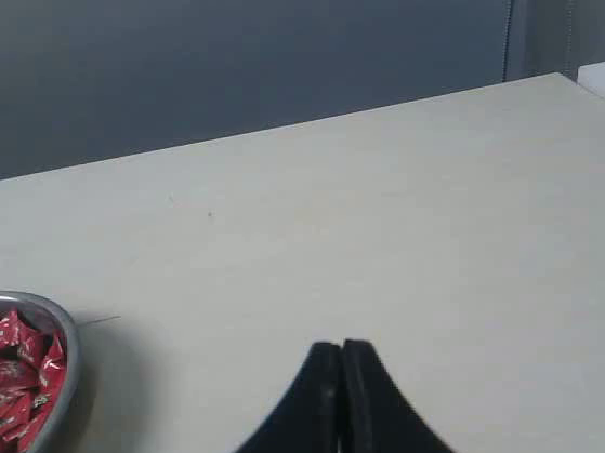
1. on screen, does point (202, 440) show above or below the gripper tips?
below
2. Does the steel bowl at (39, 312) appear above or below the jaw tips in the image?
above
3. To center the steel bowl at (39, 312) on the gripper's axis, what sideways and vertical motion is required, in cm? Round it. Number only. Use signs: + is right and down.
(-21, 11)
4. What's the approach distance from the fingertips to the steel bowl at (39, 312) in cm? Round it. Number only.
24
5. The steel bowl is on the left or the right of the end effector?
left
